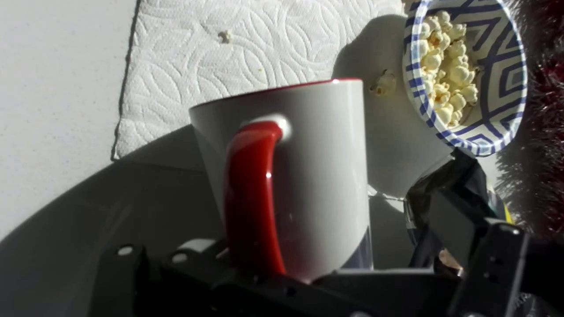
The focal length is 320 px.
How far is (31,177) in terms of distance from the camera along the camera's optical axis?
161 mm

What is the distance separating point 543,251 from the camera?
104mm

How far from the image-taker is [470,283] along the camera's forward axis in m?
0.081

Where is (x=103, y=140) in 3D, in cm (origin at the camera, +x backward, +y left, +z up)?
(-17.6, 9.8, 1.1)

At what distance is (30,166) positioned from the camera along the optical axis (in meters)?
0.161

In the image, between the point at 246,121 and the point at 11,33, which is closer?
the point at 246,121

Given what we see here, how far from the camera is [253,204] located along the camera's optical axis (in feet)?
0.318

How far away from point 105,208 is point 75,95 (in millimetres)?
62

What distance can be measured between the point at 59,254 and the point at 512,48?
38.4 cm

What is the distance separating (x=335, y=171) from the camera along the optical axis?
123mm

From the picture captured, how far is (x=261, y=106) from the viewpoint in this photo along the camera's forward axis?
114 millimetres

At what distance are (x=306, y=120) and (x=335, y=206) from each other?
0.036 m

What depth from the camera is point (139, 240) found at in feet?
0.600

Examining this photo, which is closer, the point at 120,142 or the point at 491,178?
the point at 120,142

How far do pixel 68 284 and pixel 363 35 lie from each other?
259 millimetres

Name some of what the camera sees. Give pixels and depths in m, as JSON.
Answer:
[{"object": "paper towel", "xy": [282, 48], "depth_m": 0.227}, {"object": "mug", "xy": [317, 176], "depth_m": 0.120}, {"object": "table", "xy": [53, 88], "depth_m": 0.167}, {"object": "foil packet", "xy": [467, 169], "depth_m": 0.217}]

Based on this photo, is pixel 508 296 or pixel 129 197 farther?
pixel 129 197

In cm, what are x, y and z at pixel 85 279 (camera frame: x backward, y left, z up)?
(-17.1, 10.5, -6.2)
